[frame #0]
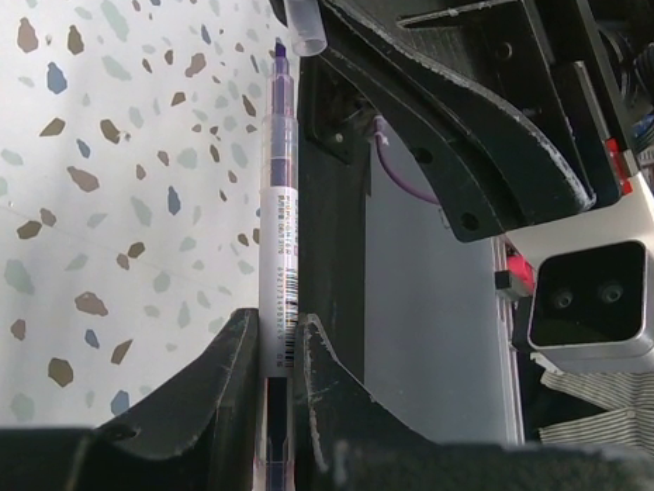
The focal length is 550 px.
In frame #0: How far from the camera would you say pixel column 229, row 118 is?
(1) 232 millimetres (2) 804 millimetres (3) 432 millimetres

(3)

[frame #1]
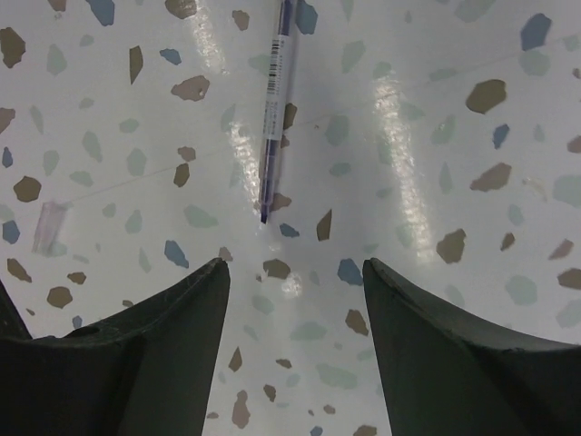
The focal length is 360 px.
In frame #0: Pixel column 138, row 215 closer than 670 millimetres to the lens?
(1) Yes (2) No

(1)

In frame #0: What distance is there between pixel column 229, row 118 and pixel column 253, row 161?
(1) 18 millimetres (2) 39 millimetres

(2)

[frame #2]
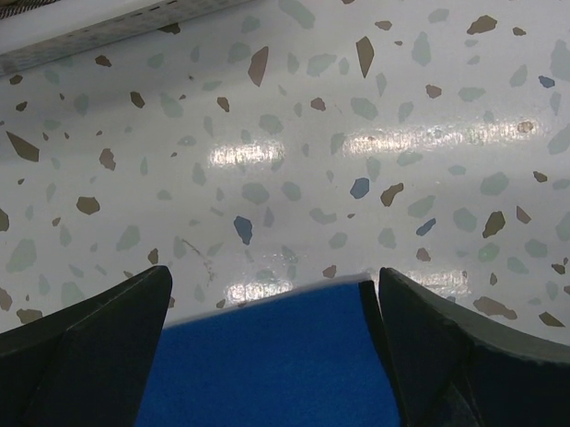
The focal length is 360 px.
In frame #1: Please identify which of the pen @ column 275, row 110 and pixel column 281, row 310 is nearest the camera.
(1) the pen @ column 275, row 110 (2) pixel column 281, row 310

(1)

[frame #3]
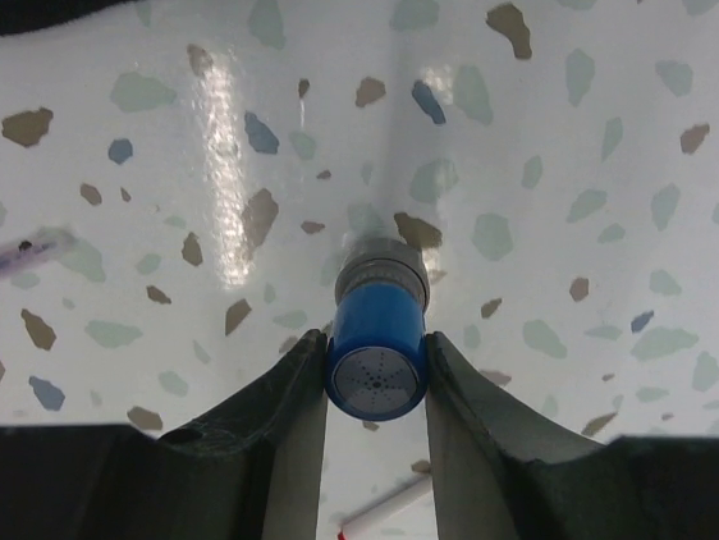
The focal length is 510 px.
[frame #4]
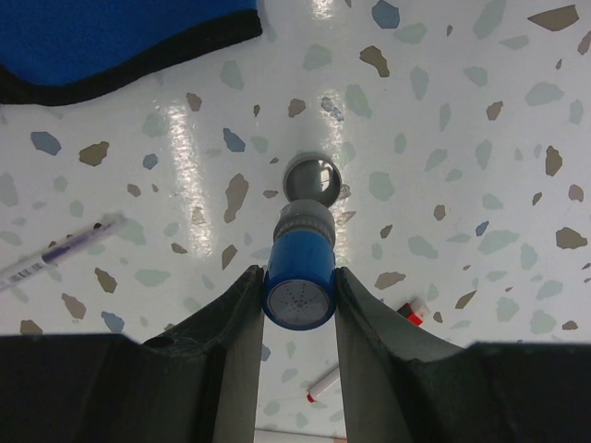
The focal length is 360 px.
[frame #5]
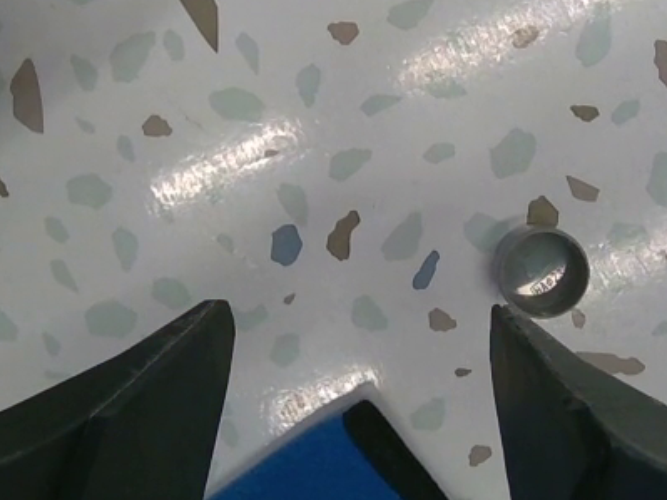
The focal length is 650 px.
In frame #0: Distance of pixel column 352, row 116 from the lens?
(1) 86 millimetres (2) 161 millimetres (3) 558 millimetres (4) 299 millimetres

(3)

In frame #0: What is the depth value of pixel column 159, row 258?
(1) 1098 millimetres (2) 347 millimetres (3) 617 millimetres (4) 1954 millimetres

(2)

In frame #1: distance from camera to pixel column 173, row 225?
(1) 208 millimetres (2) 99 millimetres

(1)

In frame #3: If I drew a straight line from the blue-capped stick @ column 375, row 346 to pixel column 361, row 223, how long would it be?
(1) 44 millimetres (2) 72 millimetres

(2)

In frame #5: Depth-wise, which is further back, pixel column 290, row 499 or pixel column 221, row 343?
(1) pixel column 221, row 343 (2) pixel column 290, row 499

(2)

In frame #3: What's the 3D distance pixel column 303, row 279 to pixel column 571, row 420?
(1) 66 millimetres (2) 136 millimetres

(2)

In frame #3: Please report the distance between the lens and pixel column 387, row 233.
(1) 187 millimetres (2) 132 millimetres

(1)

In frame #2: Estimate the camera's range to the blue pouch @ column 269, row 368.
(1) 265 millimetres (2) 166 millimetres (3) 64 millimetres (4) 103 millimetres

(1)

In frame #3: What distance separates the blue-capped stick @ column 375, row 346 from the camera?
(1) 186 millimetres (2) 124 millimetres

(2)

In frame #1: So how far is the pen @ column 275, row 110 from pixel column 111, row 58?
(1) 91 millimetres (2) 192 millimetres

(1)

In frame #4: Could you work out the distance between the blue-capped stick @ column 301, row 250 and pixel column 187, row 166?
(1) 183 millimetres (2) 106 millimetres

(2)

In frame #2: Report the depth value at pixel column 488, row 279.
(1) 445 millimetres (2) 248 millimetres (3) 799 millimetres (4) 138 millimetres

(2)

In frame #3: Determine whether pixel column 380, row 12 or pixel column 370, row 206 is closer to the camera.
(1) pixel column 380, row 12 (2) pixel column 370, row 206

(1)

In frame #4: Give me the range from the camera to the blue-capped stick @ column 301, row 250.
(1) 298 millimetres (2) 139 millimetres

(2)

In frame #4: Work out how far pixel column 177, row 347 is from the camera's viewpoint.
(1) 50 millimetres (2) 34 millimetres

(2)

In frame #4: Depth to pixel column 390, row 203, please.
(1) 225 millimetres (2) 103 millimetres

(1)

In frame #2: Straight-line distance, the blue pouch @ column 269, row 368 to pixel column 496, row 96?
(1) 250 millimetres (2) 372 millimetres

(1)

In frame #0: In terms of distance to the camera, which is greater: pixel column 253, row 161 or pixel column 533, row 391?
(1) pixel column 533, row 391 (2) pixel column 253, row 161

(1)

